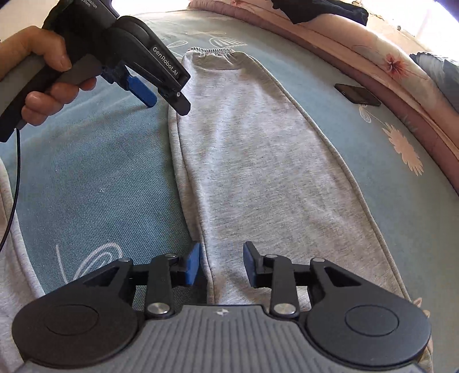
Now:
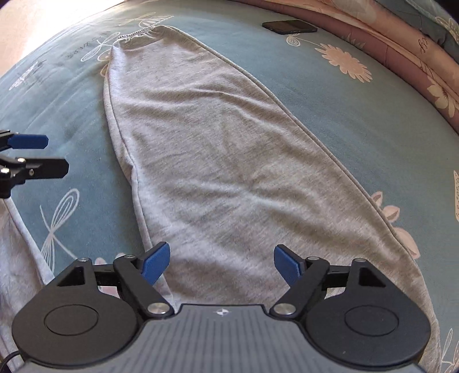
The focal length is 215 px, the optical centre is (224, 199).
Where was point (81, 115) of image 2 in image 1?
[132, 131]
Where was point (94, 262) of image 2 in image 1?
hidden
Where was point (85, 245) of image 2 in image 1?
hidden
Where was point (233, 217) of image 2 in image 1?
hidden
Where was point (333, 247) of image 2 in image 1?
hidden
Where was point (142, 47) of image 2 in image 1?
[217, 70]
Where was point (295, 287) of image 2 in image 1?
on the gripper
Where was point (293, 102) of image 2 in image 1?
[369, 193]
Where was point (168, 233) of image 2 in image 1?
hidden
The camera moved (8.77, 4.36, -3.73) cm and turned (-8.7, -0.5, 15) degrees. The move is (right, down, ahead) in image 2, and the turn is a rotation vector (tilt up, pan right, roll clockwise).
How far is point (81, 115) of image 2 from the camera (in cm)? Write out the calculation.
Match in image 1: (132, 131)
Lens distortion: too large to triangulate
Depth by eye: about 25.2 cm
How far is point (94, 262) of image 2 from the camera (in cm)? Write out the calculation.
Match in image 1: hidden, so can't triangulate
Depth by eye: about 17.7 cm
